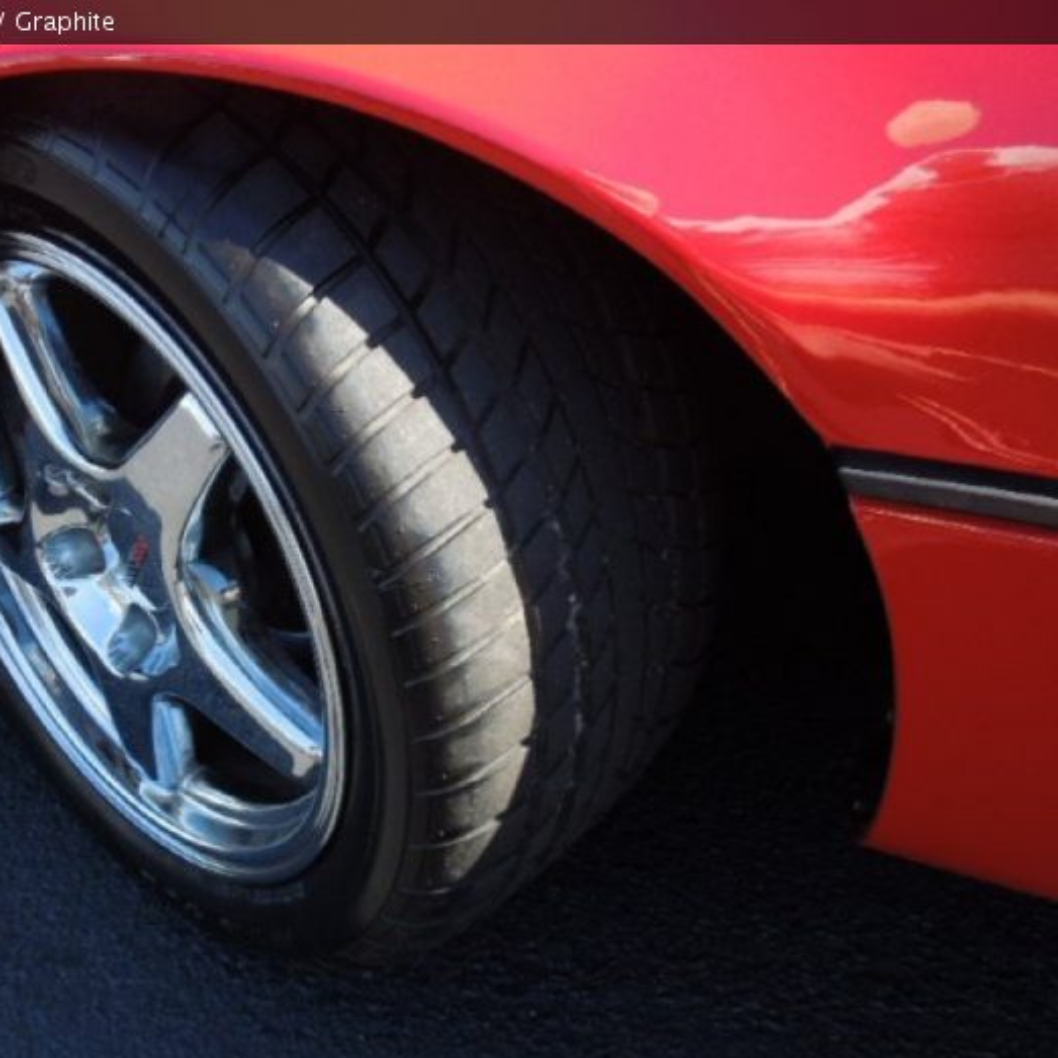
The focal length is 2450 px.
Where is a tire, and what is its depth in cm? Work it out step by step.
Location: (381, 470)
Opposite edges: (150, 81), (581, 828)
Apparent size = √((581 - 150)² + (828 - 81)²) = 862 px
Actual size ≈ 51.6 cm
Depth = focal length · actual size / apparent size = 2450 · 51.6 / 862 = 146.7 cm
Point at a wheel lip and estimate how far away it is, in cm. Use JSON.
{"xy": [259, 484], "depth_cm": 151.0}
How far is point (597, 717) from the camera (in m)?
1.540
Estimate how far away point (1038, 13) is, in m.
1.242
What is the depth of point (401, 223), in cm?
143.0
